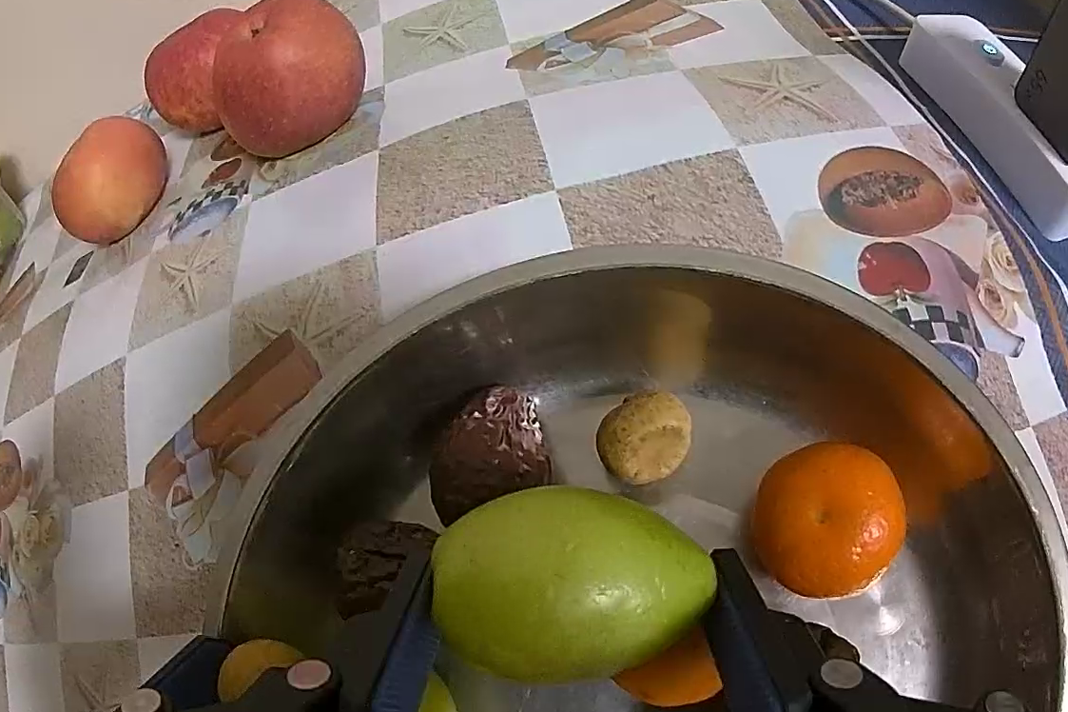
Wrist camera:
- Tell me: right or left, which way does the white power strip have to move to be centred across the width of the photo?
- Left.
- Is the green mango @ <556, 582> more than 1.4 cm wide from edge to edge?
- Yes.
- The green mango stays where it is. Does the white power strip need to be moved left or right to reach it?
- Left.
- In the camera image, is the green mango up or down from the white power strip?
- Down.
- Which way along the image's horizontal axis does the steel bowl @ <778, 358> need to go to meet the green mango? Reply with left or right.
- Left.
